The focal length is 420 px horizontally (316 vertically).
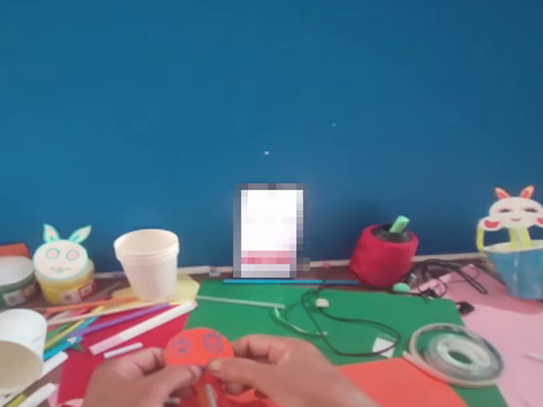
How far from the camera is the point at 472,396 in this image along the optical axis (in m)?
0.40

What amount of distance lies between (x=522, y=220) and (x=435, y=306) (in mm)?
171

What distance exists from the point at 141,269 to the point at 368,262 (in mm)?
273

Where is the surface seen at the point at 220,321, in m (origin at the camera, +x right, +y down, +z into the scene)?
(-0.057, 0.171, 0.455)

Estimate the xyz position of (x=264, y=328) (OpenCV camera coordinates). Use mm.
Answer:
(-10, 176, 450)

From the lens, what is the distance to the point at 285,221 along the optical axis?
0.50 metres

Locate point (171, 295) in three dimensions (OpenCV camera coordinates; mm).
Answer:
(-119, 143, 480)

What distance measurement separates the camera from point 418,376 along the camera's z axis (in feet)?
1.36

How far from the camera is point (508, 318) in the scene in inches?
20.19

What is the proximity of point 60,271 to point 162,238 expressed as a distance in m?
0.12

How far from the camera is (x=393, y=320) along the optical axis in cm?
48.0

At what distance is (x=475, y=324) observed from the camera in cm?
49.5

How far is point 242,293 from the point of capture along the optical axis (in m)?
0.50

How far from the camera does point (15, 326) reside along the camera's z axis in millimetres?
367

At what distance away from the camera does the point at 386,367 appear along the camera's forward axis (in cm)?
42.0
